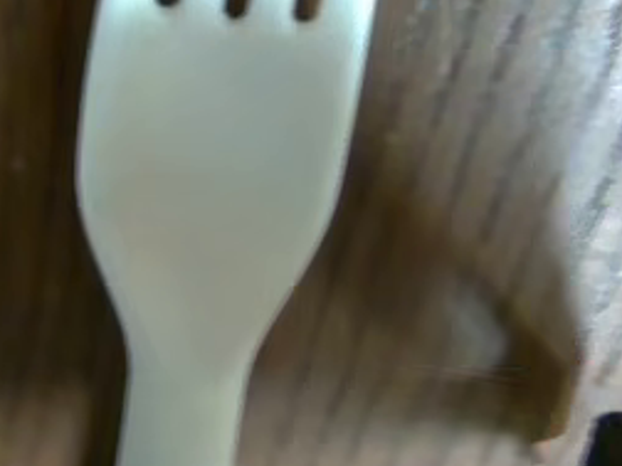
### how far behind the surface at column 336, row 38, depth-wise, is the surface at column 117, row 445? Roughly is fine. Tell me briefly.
Something like 2 cm.

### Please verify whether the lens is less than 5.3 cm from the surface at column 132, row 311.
No.

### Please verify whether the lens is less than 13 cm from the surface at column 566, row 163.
Yes.

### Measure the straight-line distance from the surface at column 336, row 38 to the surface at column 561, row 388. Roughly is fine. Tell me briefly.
About 5 cm.

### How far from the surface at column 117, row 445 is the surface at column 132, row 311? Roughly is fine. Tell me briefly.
Looks like 2 cm.

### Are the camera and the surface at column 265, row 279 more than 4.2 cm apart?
Yes.

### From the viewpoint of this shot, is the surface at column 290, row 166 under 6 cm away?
No.

